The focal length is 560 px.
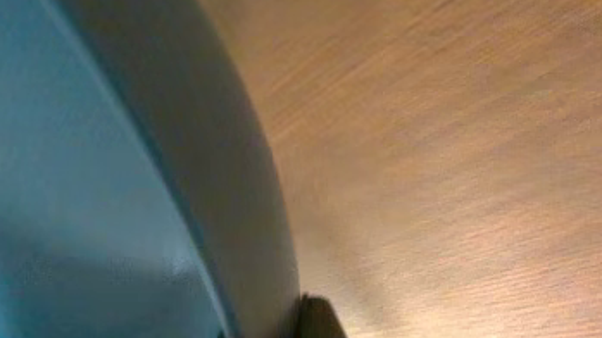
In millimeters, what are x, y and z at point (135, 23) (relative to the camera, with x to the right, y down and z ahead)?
(-19, -17, 63)

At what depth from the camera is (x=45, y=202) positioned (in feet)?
0.42

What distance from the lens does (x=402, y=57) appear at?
211 millimetres

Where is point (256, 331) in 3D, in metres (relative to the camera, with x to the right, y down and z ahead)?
(-0.005, 0.019, 0.068)

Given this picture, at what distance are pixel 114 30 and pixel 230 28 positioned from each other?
0.21m

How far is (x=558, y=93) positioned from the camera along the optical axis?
182 mm

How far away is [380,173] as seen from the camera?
9.54 inches

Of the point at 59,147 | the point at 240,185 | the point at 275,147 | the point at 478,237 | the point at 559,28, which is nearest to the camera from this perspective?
the point at 240,185

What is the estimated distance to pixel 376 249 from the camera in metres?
0.26

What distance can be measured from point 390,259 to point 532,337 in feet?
0.21

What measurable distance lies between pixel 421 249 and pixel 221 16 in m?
0.14

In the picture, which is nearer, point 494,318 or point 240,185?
point 240,185

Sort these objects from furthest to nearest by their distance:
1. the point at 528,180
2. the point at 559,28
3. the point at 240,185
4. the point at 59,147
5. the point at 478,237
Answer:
the point at 478,237, the point at 528,180, the point at 559,28, the point at 59,147, the point at 240,185

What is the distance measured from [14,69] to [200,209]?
7.6cm

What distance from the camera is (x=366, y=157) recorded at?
0.798ft

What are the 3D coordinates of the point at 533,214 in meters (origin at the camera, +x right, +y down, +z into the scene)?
(0.083, 0.016, 0.207)

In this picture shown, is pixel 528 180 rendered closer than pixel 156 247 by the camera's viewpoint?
No

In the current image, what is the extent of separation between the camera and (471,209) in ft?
0.73

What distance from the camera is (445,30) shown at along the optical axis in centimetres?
19.5

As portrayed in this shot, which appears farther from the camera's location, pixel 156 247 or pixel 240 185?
pixel 156 247

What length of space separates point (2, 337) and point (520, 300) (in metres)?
0.18

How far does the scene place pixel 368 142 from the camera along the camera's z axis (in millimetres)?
239
